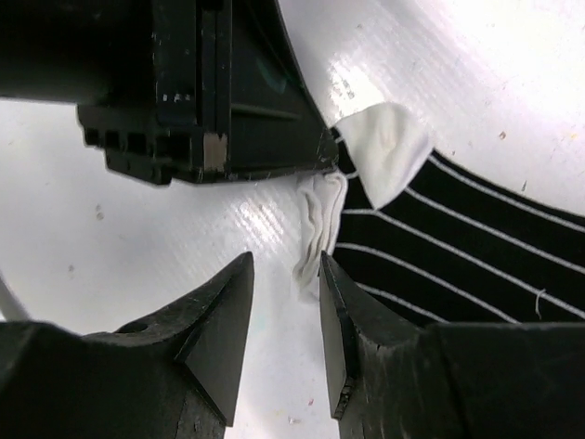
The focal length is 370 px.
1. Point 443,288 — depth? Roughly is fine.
about 0.18 meters
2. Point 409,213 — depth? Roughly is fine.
about 0.18 meters
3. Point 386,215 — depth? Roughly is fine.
about 0.18 meters
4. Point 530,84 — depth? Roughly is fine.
about 0.17 meters
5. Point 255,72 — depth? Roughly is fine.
about 0.13 meters
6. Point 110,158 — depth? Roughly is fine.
about 0.13 meters
